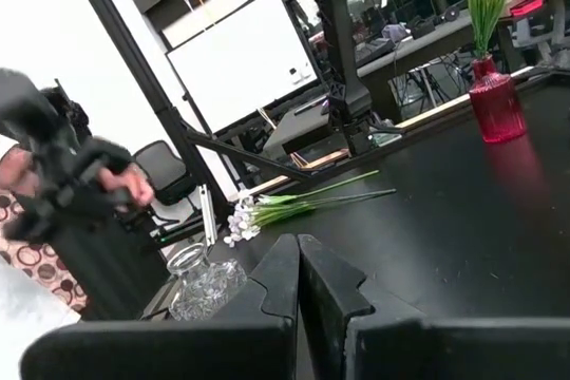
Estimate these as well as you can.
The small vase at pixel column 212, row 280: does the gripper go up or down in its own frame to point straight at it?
down

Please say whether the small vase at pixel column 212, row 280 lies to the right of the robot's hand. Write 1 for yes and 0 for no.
0

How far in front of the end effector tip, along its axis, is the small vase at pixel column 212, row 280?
roughly 20.3 cm

